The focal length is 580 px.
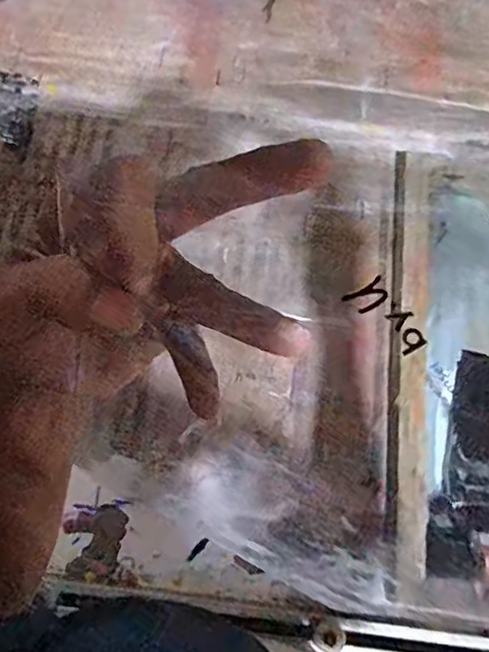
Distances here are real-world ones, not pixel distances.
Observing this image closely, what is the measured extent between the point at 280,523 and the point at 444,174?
0.507m

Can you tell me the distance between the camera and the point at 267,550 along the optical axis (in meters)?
0.679

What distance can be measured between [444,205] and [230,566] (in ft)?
1.758

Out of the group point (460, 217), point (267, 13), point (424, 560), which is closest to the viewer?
point (424, 560)

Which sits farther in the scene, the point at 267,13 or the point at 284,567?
the point at 267,13

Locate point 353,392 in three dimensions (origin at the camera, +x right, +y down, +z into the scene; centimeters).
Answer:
(13.3, 8.1, 72.9)

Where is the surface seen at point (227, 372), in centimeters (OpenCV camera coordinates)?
(-2.2, 5.6, 72.2)

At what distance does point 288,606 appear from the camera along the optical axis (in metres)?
0.656

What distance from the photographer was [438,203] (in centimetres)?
80.2

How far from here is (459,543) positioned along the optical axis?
677mm

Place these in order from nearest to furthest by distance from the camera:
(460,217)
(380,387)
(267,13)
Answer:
(380,387) < (460,217) < (267,13)

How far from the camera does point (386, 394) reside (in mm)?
726

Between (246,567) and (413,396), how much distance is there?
27.2 cm

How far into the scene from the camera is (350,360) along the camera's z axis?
2.436 ft

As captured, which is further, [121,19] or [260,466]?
[121,19]

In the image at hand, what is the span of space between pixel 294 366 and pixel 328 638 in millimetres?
291

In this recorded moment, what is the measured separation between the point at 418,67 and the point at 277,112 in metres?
0.253

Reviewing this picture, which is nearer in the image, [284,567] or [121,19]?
[284,567]

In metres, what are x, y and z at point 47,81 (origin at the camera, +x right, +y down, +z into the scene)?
(-0.297, -0.369, 0.848)

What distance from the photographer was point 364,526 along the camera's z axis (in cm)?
67.8

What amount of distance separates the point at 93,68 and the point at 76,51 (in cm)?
3.8

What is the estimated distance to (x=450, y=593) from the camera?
640 mm

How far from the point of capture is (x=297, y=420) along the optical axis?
0.722 meters
